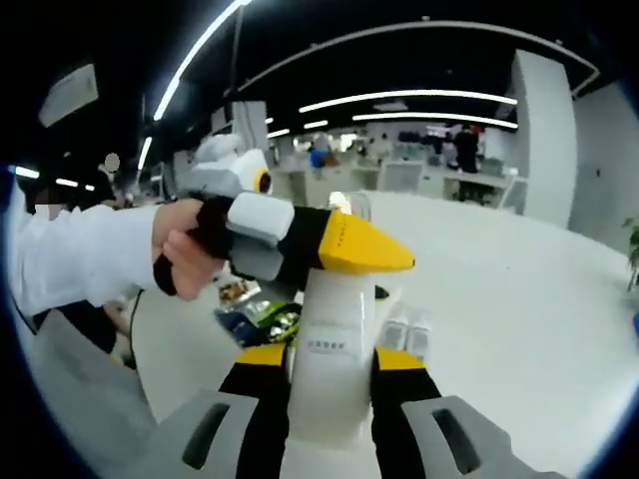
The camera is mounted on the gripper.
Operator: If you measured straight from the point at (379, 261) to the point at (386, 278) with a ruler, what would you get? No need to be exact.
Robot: About 0.28 metres.
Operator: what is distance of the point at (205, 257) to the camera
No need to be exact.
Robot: About 0.14 metres.
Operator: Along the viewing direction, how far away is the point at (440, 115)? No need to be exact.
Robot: About 3.35 metres.
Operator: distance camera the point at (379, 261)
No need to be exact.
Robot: About 0.11 metres.
